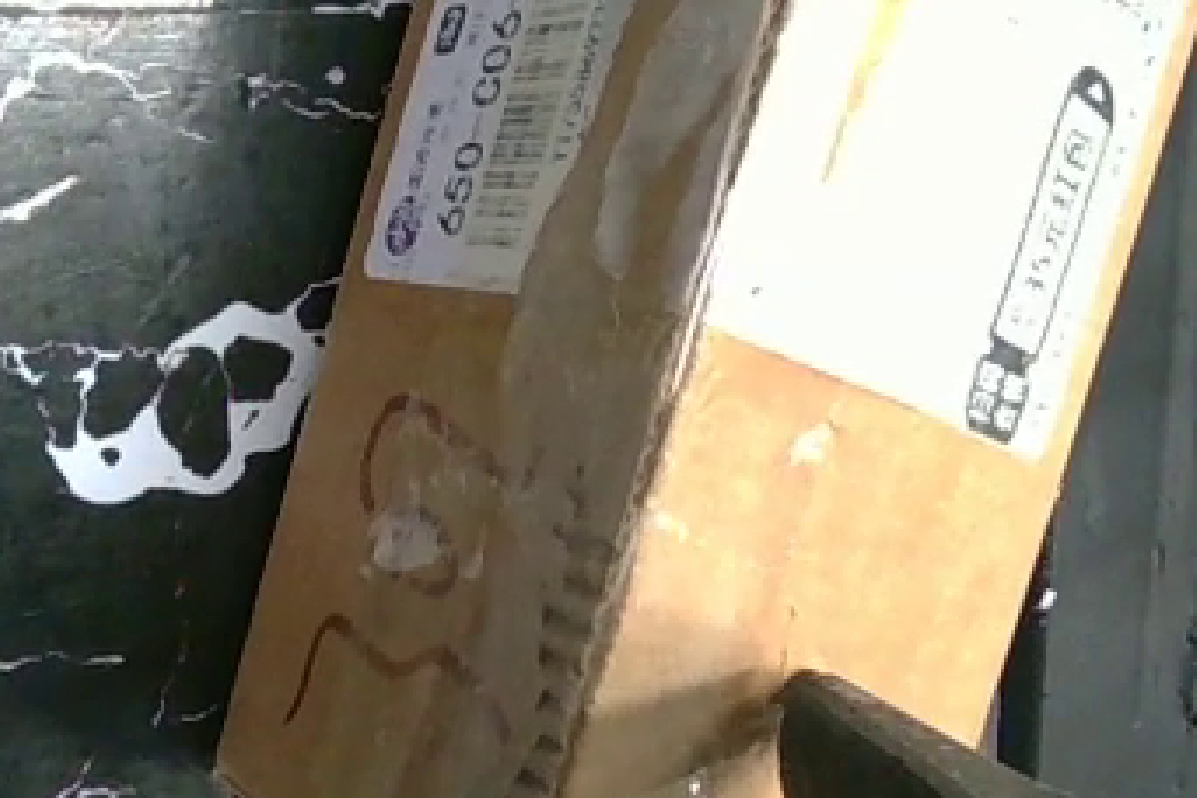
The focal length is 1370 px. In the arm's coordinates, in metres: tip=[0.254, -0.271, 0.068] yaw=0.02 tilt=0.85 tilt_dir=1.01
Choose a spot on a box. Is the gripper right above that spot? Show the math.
Box: pixel (799, 40)
Going straight down, the gripper lands at: (185, 605)
Gap right in the image ≈ 0.032 m
Gap up in the image ≈ 0.070 m
Image right, in the arm's axes = (cos(yaw), sin(yaw)) = (cos(0.02), sin(0.02)) = (1.000, 0.020)
Image up, in the arm's axes = (-sin(yaw), cos(yaw)) = (-0.020, 1.000)
Move = gap right × image right + gap up × image up = 0.032 × (1.000, 0.020) + 0.070 × (-0.020, 1.000) = (0.031, 0.071) m
Goal = tip + move = (0.254, -0.271) + (0.031, 0.071) = (0.285, -0.200) m
Distance to move = √(0.031² + 0.071²) = 0.077 m
Lined up (within 0.02 m)? 0.077 ≥ 0.02, so no
